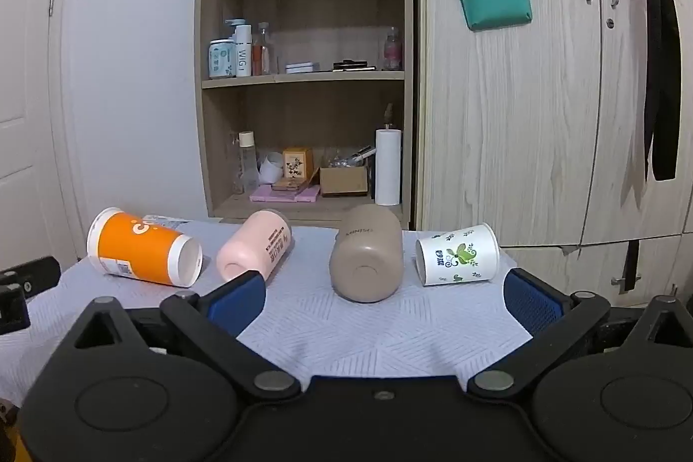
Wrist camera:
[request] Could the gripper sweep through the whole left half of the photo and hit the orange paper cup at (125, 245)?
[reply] yes
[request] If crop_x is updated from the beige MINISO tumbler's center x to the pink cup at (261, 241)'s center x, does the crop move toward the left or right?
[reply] left
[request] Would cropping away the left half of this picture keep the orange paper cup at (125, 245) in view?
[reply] no
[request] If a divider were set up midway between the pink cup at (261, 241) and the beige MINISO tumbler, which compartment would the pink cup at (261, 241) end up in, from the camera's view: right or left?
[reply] left
